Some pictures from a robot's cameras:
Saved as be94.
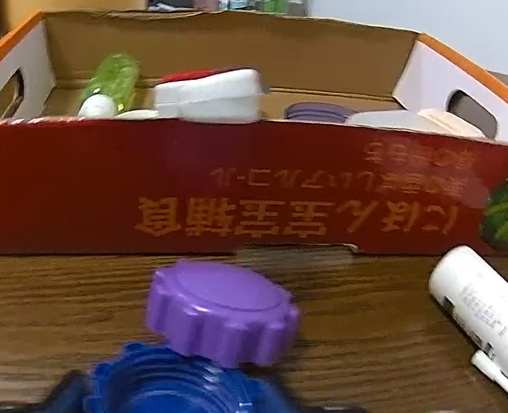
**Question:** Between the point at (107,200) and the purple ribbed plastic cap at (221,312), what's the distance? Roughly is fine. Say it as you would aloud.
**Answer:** eight centimetres

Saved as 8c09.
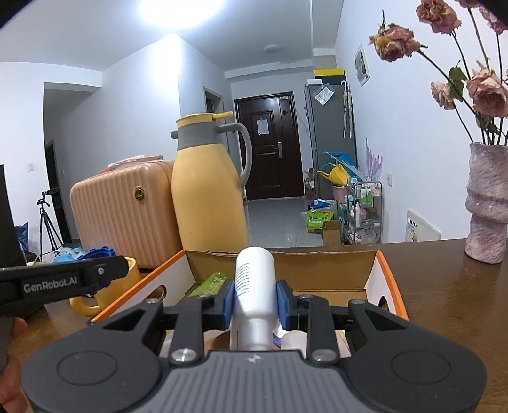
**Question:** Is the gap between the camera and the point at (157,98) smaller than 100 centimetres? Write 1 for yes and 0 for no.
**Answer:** 0

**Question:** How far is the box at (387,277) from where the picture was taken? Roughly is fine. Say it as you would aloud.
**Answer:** twenty-four centimetres

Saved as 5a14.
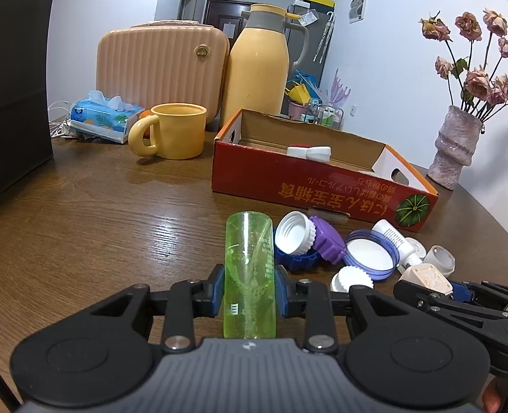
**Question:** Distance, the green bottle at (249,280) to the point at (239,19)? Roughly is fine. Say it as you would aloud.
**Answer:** four hundred eighty-nine centimetres

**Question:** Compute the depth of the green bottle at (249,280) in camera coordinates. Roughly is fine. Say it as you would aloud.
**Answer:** thirteen centimetres

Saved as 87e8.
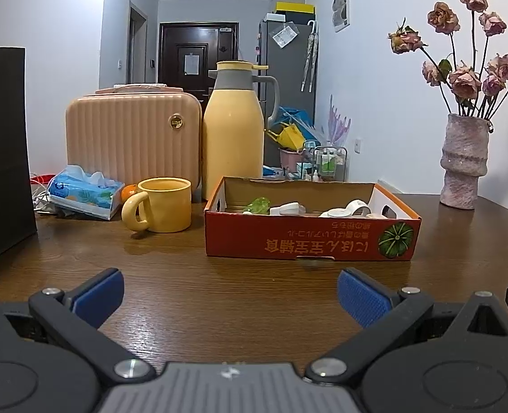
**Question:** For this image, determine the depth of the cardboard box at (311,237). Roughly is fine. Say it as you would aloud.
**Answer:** forty-seven centimetres

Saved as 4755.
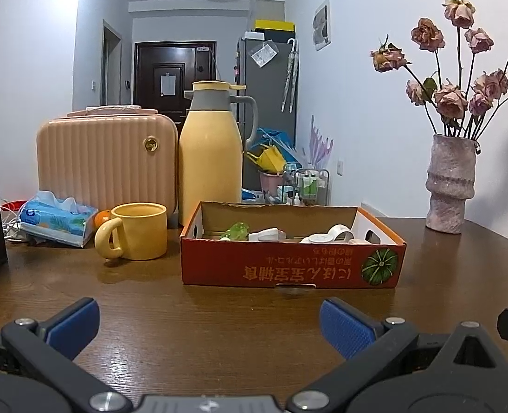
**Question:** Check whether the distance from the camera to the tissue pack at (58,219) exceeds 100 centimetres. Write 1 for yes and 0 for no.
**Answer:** 0

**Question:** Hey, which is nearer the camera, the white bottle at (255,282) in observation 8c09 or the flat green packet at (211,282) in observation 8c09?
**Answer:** the white bottle

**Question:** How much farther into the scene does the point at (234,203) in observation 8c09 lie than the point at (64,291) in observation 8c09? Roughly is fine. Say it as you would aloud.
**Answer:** thirty-six centimetres

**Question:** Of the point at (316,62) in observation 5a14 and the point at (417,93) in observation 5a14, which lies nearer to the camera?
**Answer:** the point at (417,93) in observation 5a14

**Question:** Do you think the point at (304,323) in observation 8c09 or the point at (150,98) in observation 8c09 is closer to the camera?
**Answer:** the point at (304,323) in observation 8c09

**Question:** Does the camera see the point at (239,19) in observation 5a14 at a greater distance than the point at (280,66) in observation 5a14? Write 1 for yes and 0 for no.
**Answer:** 1

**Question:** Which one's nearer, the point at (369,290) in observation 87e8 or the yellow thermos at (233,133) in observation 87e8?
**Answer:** the point at (369,290) in observation 87e8

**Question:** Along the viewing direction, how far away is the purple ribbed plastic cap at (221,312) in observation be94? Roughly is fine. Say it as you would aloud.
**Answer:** fifteen centimetres

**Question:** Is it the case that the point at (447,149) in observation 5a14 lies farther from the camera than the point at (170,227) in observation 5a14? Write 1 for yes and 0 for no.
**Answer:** 1

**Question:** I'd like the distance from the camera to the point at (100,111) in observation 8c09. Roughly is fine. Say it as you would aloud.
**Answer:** two hundred seventy-five centimetres

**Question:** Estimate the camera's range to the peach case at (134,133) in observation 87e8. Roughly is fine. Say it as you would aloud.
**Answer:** sixty-six centimetres

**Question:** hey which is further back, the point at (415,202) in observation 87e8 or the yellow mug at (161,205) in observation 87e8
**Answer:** the point at (415,202) in observation 87e8

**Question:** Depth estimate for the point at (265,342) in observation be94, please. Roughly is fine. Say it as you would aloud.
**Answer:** fifteen centimetres

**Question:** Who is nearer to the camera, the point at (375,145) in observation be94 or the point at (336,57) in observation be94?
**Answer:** the point at (375,145) in observation be94

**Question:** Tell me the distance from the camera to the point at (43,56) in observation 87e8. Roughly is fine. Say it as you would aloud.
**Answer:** two hundred thirty-seven centimetres

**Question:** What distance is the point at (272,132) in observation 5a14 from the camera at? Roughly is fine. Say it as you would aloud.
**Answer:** forty-nine centimetres

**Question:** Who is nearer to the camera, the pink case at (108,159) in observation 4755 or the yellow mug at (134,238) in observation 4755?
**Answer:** the yellow mug

